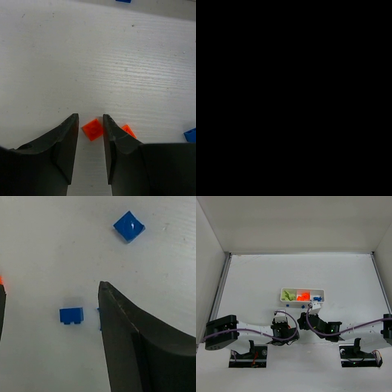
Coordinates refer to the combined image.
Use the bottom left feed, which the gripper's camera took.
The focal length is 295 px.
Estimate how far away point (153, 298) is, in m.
0.20
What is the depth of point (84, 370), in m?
0.21
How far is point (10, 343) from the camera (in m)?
0.23
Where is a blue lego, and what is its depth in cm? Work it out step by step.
Position in the image: (71, 314)
Edge pixels: (59, 316), (83, 316)
Apparent size = 83 - 59 = 24 px
True size ≈ 1.8 cm
Depth = focal length × true size / apparent size = 295 × 1.8 / 24 = 22.1 cm
